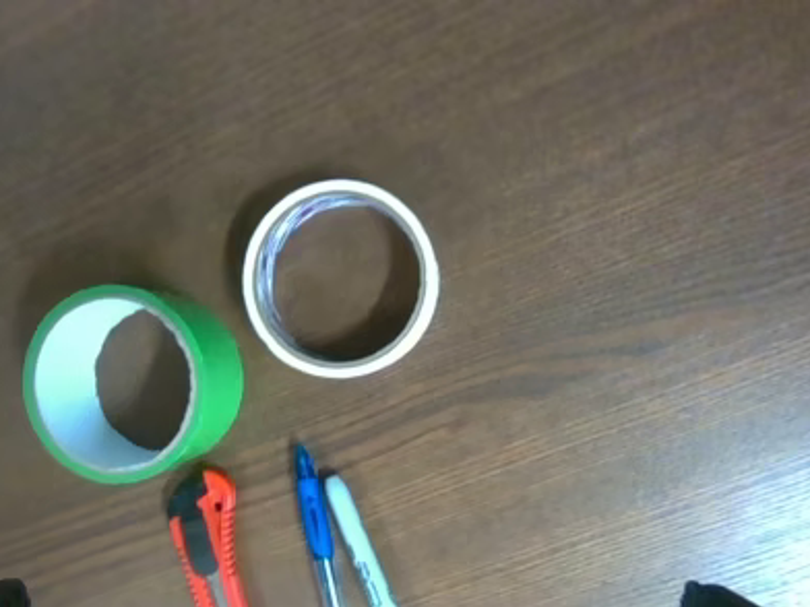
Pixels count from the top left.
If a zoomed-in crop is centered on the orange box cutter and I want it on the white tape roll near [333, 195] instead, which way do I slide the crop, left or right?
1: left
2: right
2

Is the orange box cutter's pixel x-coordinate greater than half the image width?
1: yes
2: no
2

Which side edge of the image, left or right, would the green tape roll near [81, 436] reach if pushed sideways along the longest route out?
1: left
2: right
2

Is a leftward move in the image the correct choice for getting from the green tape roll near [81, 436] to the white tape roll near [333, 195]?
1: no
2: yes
1

